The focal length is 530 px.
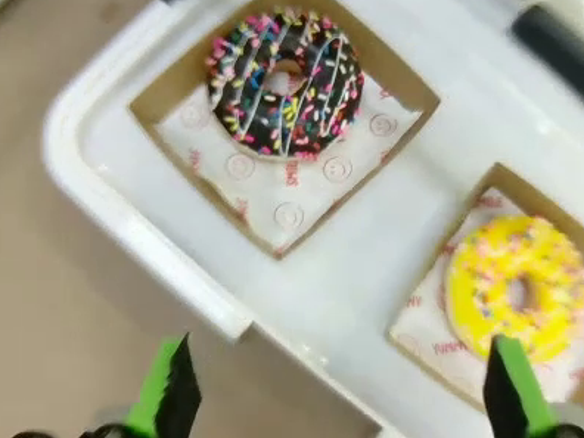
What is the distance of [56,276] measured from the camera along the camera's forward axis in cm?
31.5

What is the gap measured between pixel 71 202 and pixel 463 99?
0.875 ft

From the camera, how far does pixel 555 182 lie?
1.104 feet

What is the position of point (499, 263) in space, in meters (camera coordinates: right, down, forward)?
(0.118, 0.026, 0.289)

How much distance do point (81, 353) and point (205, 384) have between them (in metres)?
0.08

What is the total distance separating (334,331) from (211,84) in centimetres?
16.1

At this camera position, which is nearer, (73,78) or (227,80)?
(227,80)

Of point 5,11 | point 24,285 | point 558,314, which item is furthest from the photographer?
point 5,11

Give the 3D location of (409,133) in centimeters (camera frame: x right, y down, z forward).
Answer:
(7.0, -5.1, 31.2)

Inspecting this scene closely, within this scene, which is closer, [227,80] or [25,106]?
[227,80]

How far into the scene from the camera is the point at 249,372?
31.2 cm

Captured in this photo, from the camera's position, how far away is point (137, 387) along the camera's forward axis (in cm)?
30.8

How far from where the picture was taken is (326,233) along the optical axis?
1.059 feet

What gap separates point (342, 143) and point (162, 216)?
0.379 feet

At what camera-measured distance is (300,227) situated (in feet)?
1.01

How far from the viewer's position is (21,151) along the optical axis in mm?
326

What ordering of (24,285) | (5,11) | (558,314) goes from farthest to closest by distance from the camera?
(5,11)
(24,285)
(558,314)

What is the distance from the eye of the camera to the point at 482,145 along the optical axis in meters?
0.34

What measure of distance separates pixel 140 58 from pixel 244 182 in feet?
0.34

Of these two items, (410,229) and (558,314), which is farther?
(410,229)

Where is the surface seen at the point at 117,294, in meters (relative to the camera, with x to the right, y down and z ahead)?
(-0.108, 0.046, 0.316)

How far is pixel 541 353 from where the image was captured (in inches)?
11.18

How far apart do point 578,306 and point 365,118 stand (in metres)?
0.17
